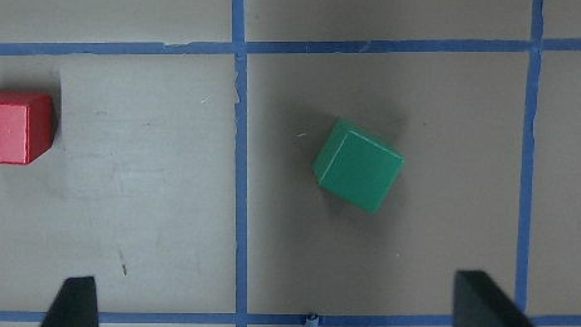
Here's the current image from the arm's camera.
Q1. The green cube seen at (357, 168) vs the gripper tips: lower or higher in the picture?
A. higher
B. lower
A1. A

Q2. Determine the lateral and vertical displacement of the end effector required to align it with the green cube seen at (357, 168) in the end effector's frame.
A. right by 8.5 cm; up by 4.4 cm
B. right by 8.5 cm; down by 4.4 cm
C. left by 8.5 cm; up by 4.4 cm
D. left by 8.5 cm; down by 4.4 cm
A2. B

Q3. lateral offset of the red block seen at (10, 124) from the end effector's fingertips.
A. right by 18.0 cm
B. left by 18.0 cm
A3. B

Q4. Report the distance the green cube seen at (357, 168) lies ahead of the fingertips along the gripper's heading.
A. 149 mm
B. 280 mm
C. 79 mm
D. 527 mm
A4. B

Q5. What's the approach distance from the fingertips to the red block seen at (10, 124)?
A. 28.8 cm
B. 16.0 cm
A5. A

